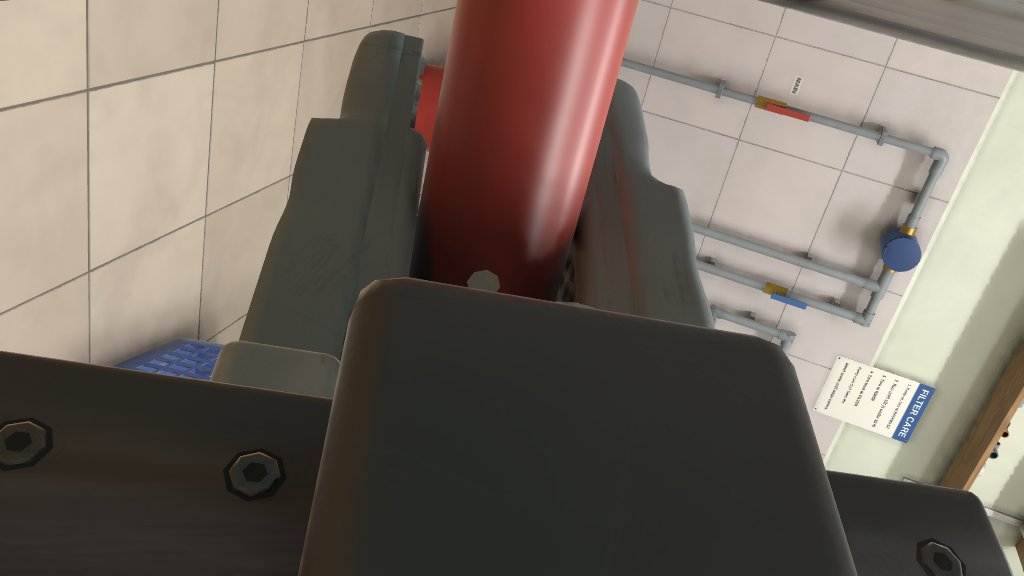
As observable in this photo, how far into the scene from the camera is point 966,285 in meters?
2.43

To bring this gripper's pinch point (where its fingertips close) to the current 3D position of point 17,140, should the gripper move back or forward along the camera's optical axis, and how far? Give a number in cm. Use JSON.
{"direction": "forward", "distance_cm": 98.3}

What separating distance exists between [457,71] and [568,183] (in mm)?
19

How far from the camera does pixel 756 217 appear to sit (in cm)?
253.5

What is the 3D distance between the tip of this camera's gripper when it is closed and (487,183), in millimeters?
53

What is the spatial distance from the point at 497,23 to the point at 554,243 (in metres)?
0.03

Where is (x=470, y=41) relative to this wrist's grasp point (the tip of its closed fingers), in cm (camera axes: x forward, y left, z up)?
(-5.5, 0.1, -0.1)

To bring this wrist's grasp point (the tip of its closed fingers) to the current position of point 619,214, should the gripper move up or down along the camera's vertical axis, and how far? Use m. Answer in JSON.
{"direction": "down", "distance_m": 0.020}

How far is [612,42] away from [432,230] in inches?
1.30

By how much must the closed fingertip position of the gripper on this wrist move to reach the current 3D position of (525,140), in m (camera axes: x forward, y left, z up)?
(-0.053, -0.006, -0.013)

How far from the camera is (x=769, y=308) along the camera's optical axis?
2628mm

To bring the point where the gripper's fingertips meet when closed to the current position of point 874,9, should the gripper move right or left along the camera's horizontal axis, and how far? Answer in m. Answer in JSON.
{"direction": "right", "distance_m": 0.040}

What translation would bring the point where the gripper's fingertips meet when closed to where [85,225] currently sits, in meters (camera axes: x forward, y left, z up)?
(1.163, 0.658, 0.067)

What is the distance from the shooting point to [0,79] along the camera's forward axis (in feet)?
3.54

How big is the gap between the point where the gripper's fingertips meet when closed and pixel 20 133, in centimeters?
119.5

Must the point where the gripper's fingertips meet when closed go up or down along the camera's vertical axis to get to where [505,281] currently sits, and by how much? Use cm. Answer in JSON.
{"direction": "down", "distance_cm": 3.0}

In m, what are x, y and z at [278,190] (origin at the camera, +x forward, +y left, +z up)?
(1.860, 0.512, 0.214)

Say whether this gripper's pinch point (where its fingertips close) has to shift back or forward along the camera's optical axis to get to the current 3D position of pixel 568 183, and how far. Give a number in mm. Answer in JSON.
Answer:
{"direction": "back", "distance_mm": 48}

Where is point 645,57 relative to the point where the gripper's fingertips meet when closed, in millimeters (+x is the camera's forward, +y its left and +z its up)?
(2306, -391, 638)

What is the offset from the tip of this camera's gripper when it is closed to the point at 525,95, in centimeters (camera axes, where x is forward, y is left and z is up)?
(-5.6, -0.6, -0.8)
